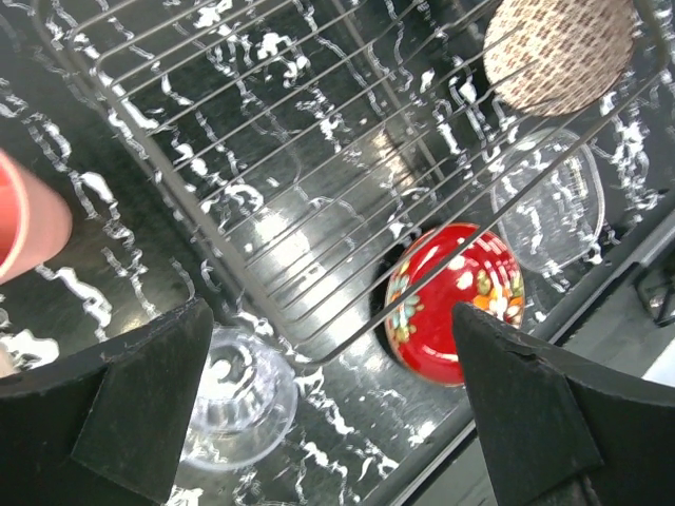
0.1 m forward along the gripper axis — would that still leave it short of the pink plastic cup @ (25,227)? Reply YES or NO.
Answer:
NO.
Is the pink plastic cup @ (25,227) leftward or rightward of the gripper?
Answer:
Left.
